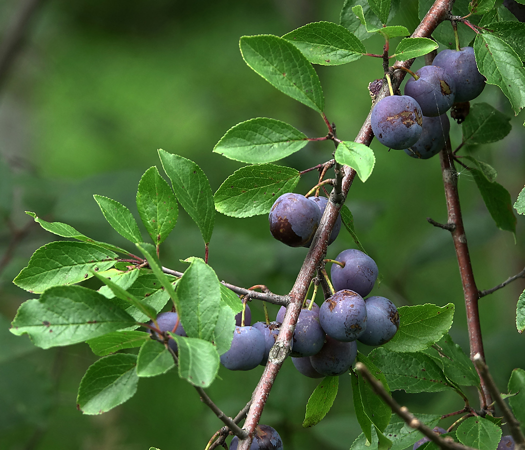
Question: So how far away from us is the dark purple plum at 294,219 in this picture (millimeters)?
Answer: 290 mm.

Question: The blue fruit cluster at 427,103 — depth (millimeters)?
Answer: 312 mm.

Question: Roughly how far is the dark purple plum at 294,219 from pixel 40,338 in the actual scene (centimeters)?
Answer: 9.5 cm.

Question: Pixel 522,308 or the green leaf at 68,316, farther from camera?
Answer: Pixel 522,308.

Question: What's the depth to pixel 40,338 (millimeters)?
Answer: 252 mm.

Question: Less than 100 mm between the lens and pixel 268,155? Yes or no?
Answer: No.

